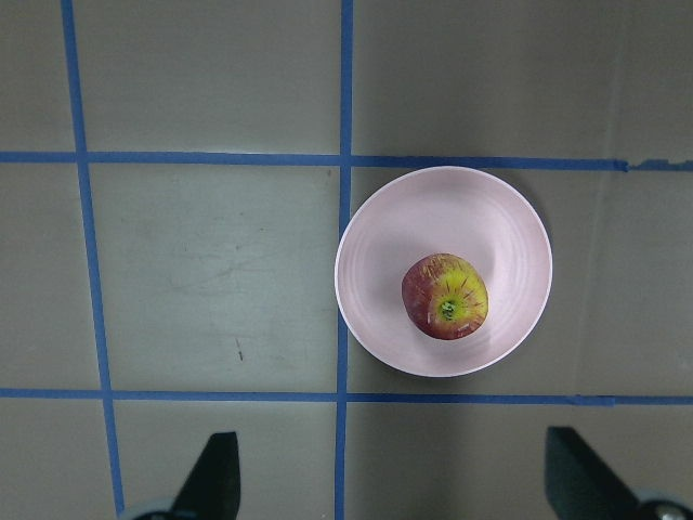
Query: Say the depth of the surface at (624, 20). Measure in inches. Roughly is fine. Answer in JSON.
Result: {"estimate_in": 17}
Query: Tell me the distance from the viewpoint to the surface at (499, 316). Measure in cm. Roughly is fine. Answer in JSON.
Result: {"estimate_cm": 49}
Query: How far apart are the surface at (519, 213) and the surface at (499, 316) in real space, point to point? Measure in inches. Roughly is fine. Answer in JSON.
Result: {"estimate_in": 4}
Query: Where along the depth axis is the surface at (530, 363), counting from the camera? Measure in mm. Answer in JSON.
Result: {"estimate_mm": 508}
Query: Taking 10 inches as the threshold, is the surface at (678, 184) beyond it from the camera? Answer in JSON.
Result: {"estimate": true}
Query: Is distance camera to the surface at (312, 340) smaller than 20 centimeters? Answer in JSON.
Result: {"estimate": false}
